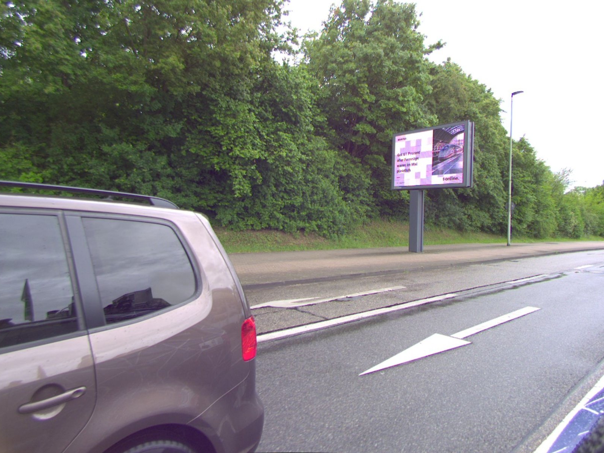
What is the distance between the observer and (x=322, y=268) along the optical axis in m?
11.4

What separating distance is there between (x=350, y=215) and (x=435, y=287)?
40.5 ft

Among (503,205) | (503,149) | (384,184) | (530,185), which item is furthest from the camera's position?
(530,185)

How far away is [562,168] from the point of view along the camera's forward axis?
1810 inches

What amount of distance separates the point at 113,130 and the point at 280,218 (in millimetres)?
8471

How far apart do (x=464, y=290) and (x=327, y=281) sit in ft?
10.8

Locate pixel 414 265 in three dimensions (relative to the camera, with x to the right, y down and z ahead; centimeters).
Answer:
(381, 127, 1285)

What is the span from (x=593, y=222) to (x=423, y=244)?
1733 inches

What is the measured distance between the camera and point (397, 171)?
62.0 feet

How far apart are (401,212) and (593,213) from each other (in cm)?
4267

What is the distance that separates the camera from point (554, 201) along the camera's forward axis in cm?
4104

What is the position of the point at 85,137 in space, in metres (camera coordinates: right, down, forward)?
(-7.95, -3.15, 13.52)

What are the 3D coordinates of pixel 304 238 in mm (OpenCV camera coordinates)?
(132, 621, 19493)

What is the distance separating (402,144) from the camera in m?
18.7

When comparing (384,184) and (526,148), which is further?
(526,148)

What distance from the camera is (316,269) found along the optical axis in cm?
1102

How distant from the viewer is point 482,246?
2344cm

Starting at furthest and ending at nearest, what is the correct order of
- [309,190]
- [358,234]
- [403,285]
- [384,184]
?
[384,184], [358,234], [309,190], [403,285]

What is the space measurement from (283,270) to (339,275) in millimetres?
1602

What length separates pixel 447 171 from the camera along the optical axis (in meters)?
17.0

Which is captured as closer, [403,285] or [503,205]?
[403,285]

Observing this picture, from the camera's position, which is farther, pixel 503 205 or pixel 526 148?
pixel 526 148

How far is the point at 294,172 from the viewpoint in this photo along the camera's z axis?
61.6 ft
